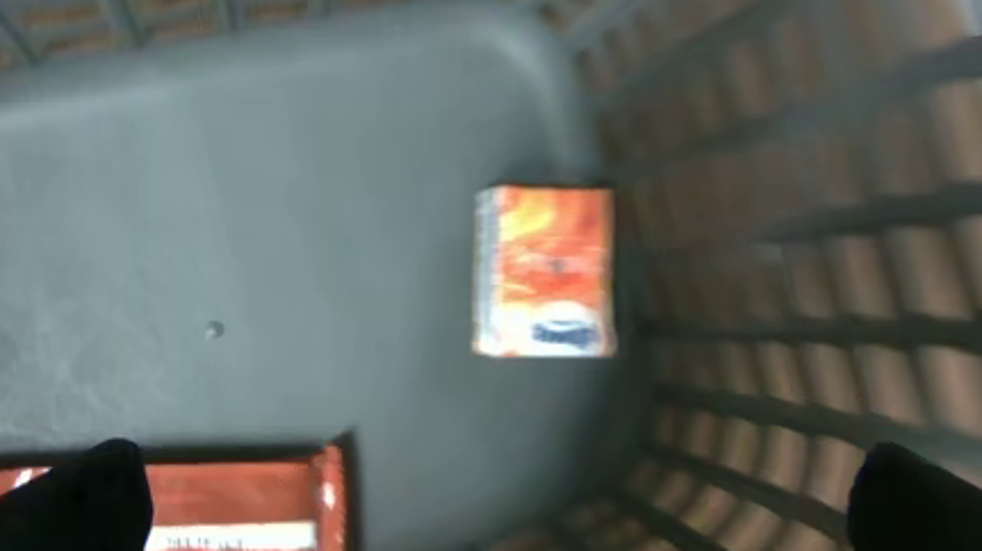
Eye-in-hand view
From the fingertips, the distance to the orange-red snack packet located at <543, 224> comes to 21.9 cm.
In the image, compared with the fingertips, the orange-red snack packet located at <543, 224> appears higher.
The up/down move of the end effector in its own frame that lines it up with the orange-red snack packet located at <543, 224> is 6.5 cm down.
